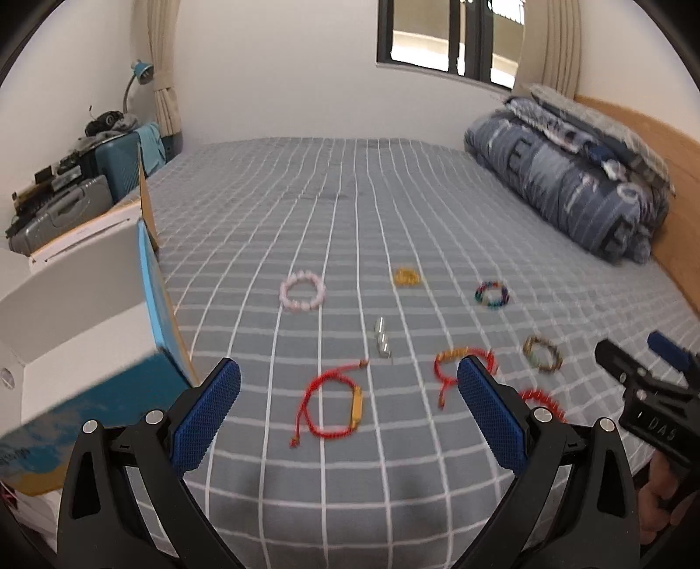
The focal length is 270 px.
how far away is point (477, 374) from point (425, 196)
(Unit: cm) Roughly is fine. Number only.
72

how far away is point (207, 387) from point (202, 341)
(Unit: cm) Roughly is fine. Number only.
23

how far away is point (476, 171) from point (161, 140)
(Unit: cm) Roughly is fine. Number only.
141

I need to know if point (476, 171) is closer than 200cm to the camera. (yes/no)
yes

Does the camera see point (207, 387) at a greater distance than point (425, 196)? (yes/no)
no

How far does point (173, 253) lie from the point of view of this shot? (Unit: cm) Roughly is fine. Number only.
43

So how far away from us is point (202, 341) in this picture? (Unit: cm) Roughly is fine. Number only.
27

